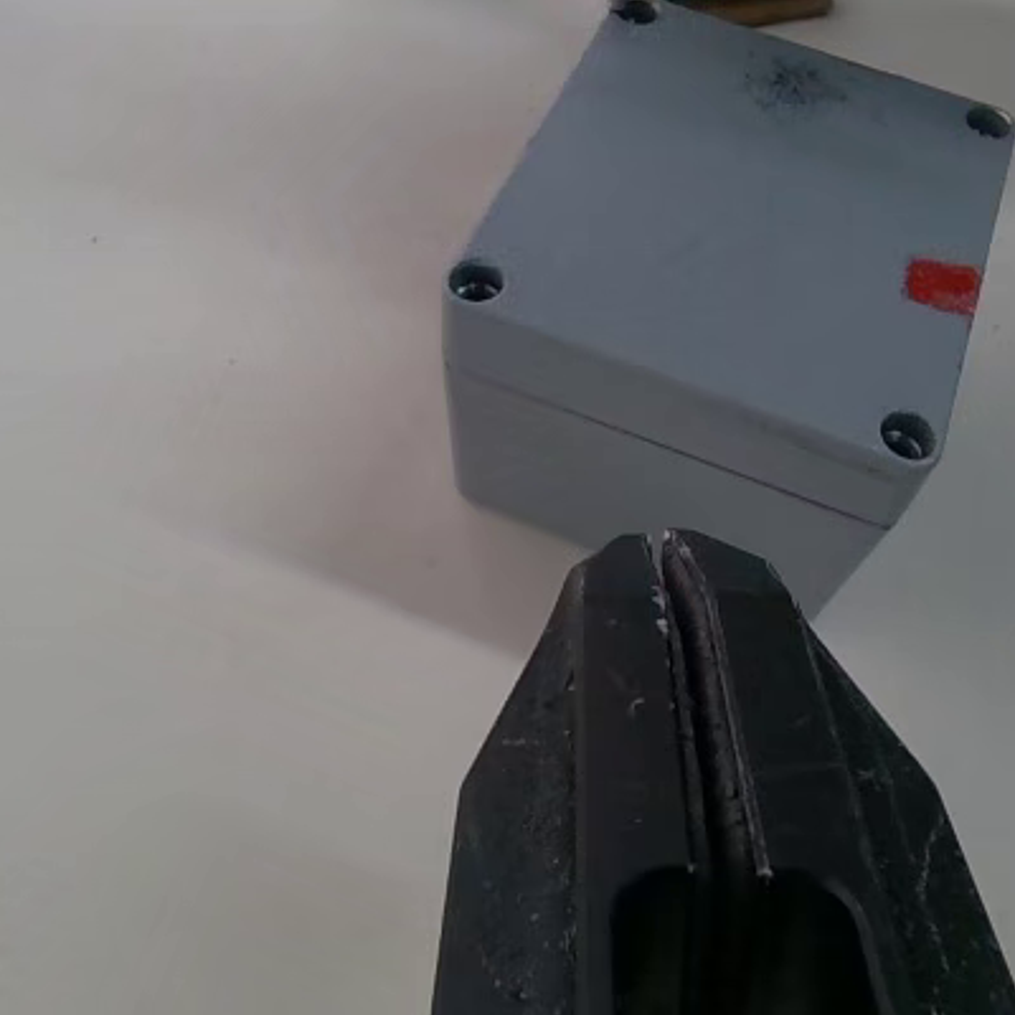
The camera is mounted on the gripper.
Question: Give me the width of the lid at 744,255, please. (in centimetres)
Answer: About 6.8 cm.

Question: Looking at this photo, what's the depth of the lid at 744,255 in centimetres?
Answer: About 14.0 cm.

